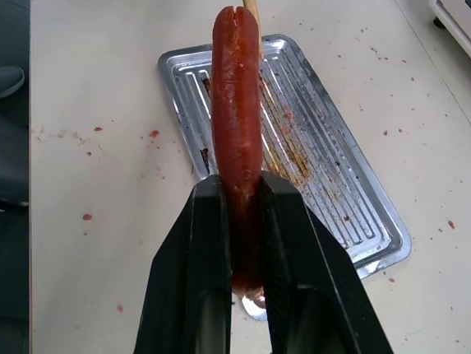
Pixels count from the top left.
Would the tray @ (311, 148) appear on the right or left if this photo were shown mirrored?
left

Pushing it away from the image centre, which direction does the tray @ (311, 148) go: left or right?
right

